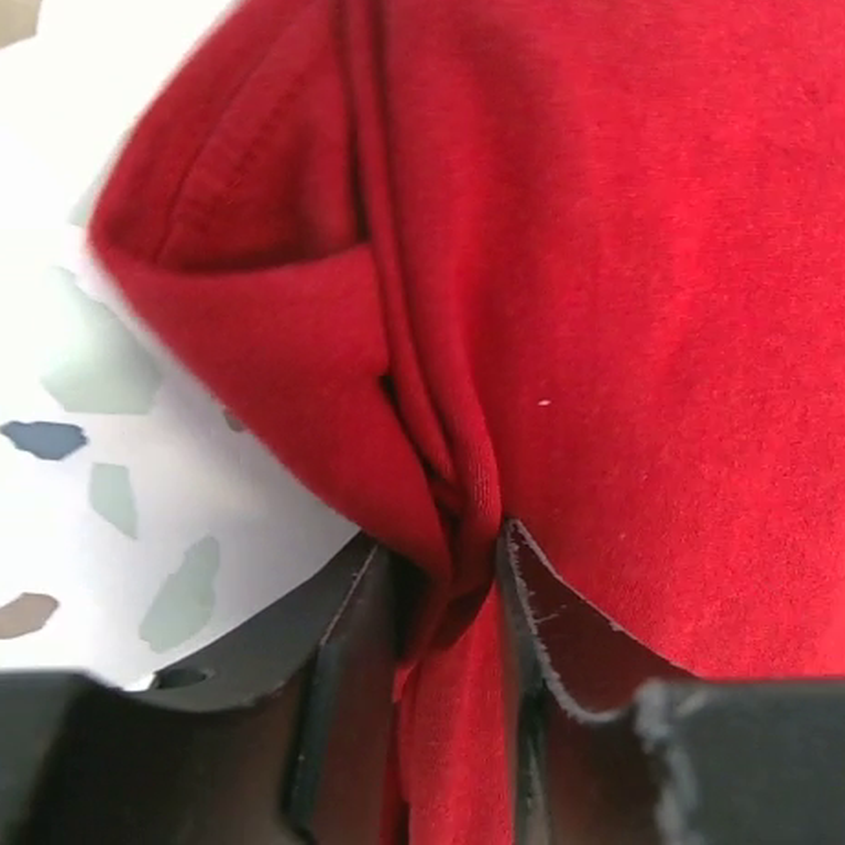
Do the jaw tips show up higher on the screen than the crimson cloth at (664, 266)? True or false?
False
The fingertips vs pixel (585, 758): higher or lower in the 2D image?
Higher
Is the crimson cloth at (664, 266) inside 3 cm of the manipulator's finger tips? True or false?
False
